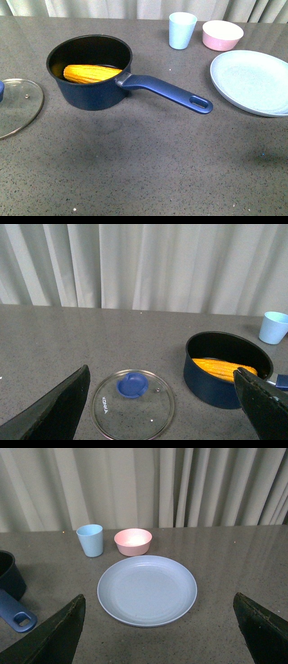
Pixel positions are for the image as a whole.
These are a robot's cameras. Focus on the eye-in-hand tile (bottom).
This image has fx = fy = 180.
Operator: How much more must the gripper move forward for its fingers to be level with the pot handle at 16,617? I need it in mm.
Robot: Around 110 mm to go.
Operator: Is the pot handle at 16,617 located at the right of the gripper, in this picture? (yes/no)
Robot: no
